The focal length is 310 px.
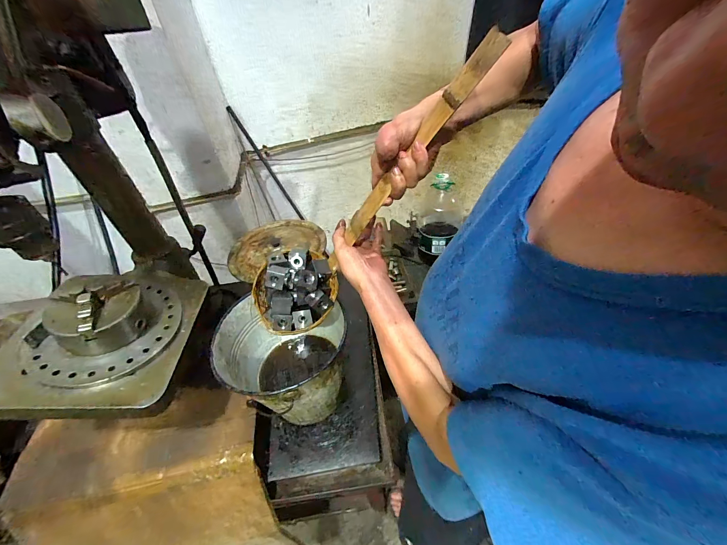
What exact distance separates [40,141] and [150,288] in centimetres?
29.6

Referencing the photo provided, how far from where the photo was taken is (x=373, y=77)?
1214mm

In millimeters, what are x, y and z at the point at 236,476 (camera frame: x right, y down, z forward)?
(-231, 372, 556)

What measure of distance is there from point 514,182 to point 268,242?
2.213ft

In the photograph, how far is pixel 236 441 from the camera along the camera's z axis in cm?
58.2

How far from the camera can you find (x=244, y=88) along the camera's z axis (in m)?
1.17

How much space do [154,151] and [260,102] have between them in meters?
0.65

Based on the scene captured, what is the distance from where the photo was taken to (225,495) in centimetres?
55.6

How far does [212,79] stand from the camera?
1093 millimetres

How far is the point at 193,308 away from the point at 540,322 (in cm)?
58.1

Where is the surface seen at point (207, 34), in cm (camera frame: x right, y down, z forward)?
(-52.6, -80.2, 102.7)

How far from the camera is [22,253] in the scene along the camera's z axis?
395 millimetres

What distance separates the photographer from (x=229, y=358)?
1.897 feet

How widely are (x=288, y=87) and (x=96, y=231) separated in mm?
1229

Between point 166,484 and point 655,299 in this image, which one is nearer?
point 655,299

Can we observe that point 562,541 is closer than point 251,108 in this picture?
Yes

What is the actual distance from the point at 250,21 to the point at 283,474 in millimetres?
1361

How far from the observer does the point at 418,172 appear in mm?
360

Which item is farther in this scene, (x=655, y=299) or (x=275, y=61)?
(x=275, y=61)

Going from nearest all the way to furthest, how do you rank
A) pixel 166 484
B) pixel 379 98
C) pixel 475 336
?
pixel 475 336
pixel 166 484
pixel 379 98

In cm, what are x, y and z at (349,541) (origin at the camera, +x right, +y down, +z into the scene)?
(-4.8, 89.7, 101.8)

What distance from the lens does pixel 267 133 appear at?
1260 millimetres

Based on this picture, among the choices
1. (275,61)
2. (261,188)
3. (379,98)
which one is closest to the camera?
(275,61)
